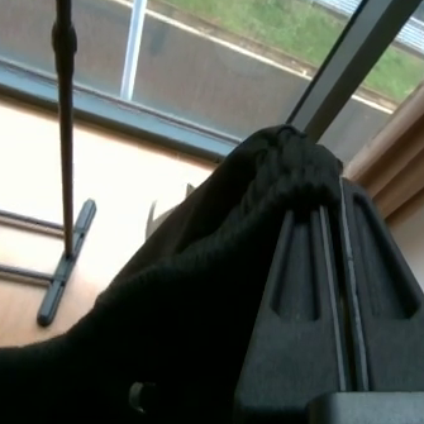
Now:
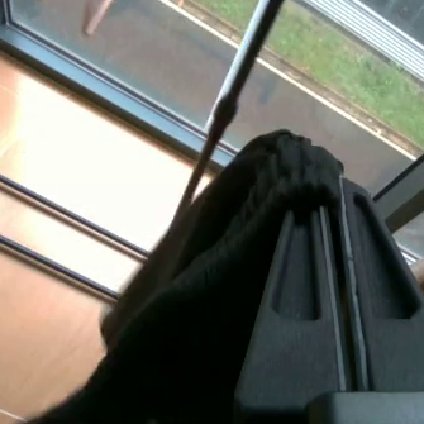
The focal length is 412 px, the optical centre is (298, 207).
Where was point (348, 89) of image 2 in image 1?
[227, 18]
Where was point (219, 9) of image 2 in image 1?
out of view
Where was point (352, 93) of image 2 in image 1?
[231, 21]
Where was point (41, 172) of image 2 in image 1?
out of view
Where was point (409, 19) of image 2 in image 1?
out of view
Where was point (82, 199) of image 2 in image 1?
out of view
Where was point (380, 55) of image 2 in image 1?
out of view
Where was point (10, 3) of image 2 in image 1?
out of view
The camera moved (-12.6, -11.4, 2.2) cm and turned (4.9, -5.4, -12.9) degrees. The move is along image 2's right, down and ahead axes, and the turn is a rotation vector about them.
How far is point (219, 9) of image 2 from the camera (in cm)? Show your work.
Same point in image 1: out of view, so can't triangulate
Depth ≈ 113.7 cm
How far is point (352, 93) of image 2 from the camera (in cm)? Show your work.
Same point in image 1: (231, 21)
Lens distortion: small
Corrected for the turn = (231, 21) rotated by (-4.9, 5.4, 12.9) degrees = (309, 57)
Shift in x = 309 - 352 = -43 px
Pixels from centre = 309 - 298 = 11 px
Depth = (focal length × move right - pixels from centre × move ahead) / shift = (412 × (-12.6) - 11 × 2.2) / (-43) = (-5191.2 - 24.2) / (-43) = -5215.4 / (-43) = 121.3 cm
